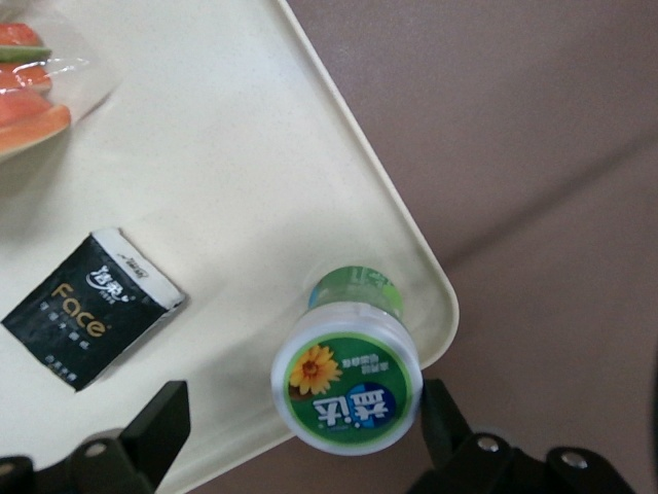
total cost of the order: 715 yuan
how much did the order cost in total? the order cost 715 yuan in total.
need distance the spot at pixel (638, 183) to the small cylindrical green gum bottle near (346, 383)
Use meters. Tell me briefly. They're about 0.186 m apart.
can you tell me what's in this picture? a robot gripper is over a pale tray holding a black tissue packet, a green and white gum bottle and some orange and green food in a clear bag.
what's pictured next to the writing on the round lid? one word flower
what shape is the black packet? a flat rectangle
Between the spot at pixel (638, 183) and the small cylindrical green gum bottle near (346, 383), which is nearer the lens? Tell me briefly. The small cylindrical green gum bottle near (346, 383) is closest.
